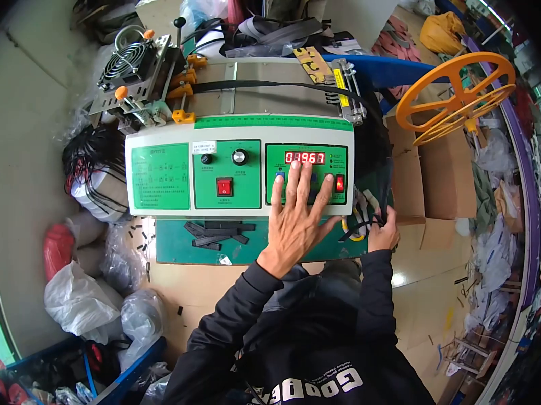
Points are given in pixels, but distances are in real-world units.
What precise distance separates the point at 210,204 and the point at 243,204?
0.054 meters

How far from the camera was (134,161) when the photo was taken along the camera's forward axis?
0.305 m

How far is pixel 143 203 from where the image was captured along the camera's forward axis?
0.321m

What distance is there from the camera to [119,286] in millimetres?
950

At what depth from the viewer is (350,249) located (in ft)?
1.510

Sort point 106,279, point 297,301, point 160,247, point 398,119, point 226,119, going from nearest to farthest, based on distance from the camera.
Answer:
point 226,119 → point 398,119 → point 160,247 → point 297,301 → point 106,279

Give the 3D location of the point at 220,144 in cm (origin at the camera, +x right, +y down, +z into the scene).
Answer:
(-7.7, -9.0, 31.0)

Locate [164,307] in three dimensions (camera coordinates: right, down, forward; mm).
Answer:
(-635, 638, 1022)

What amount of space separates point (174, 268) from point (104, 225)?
22.43 inches

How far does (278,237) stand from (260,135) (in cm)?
16.2

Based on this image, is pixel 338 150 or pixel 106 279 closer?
pixel 338 150

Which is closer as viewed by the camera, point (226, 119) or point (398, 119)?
point (226, 119)

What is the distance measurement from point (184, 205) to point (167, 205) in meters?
0.034

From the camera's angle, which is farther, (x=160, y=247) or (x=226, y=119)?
(x=160, y=247)

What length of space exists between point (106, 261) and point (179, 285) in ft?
1.650

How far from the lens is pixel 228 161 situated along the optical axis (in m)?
0.316

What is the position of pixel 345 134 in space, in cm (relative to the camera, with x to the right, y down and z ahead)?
(12.4, -11.3, 31.6)

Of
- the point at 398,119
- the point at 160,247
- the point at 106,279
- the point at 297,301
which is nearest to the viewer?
the point at 398,119

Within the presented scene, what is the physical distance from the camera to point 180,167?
0.312 meters

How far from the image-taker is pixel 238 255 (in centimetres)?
45.0

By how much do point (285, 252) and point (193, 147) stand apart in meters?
0.223

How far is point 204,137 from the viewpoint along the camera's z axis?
1.004ft

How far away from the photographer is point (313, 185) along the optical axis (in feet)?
1.071
